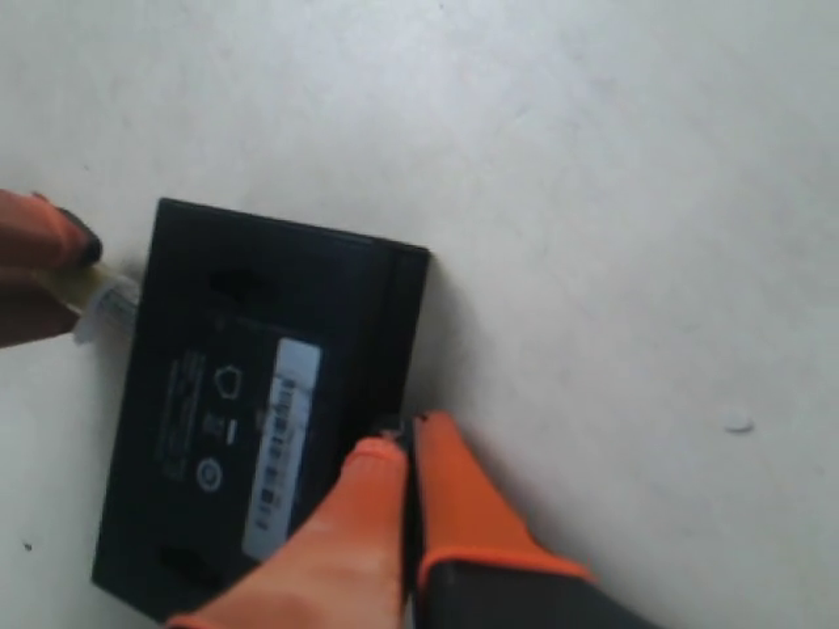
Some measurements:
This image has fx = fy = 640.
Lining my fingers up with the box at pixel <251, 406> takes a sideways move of 3 centimetres left.
